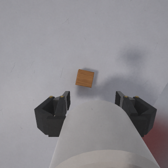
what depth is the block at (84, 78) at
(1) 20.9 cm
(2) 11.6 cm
1
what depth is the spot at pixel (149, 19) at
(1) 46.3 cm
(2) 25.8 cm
2
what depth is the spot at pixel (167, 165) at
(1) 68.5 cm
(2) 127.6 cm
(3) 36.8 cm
2
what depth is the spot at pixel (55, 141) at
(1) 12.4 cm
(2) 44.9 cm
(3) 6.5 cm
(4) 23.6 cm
4
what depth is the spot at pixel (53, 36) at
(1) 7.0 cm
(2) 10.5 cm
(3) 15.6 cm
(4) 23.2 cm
4
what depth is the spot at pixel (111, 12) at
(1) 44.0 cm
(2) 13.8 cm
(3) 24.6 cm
3
